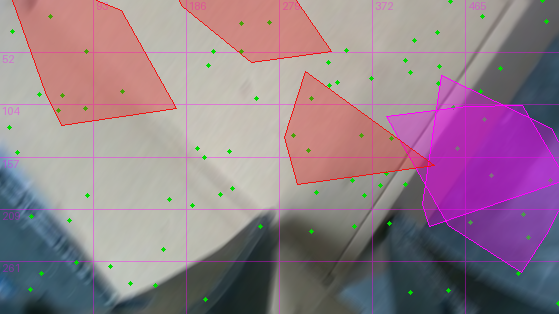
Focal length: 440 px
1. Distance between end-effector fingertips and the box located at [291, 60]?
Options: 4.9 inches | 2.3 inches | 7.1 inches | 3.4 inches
2.3 inches
